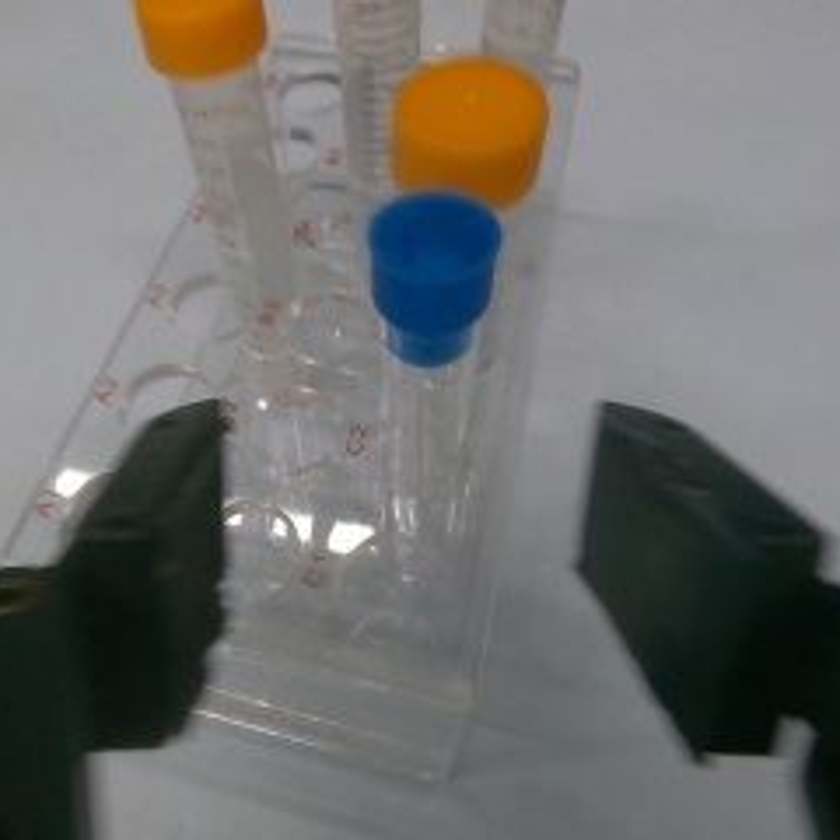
Operator: How long is the blue cap at [432, 232] physically in inches? No need to be exact.
Robot: About 1 inch
